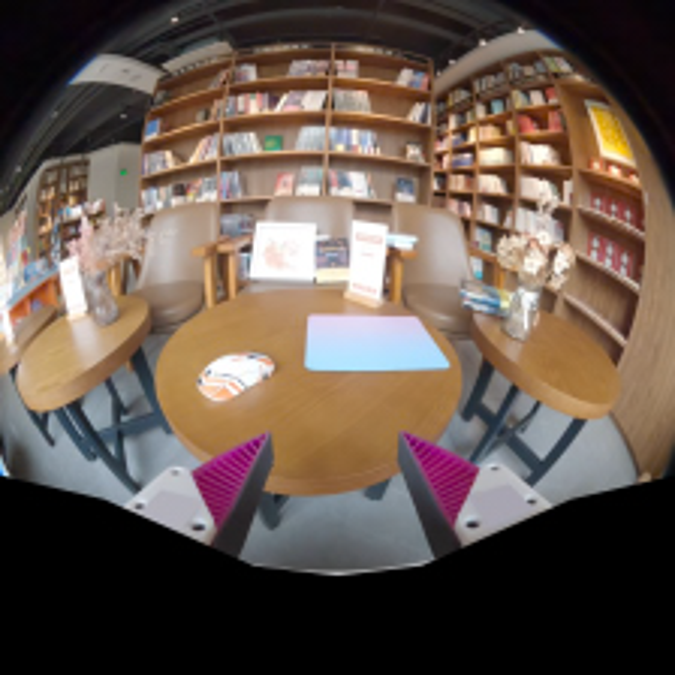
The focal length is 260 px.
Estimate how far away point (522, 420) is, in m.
0.837
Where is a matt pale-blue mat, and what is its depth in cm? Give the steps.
Pixel: (375, 345)
Opposite edges: (305, 342), (432, 342)
Size in pixels = 432 − 305 = 127 px
Actual size ≈ 26.2 cm
Distance = focal length × actual size ÷ size in pixels = 260 × 26.2 ÷ 127 = 53.6 cm
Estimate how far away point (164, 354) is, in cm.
43.8
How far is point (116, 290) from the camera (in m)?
0.932
